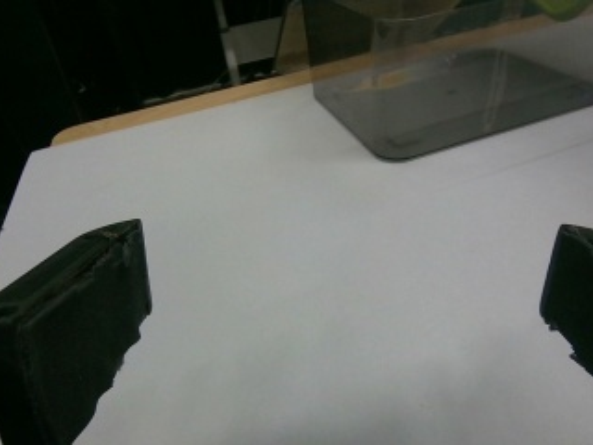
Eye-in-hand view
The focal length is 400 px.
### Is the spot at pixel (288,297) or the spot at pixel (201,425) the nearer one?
The spot at pixel (201,425).

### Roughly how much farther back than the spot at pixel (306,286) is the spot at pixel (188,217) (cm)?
by 6.1 centimetres

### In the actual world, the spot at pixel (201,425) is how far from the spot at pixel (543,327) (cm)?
My estimate is 15.7 centimetres.

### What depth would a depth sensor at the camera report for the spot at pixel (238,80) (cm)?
Approximately 170.5 centimetres.

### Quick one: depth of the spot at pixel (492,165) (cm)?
27.9 centimetres.

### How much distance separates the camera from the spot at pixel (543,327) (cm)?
Depth: 17.9 centimetres.

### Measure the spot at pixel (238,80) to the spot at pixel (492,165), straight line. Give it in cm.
Estimated: 157.9 centimetres.

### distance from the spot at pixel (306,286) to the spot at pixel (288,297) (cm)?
Looks like 1.2 centimetres.

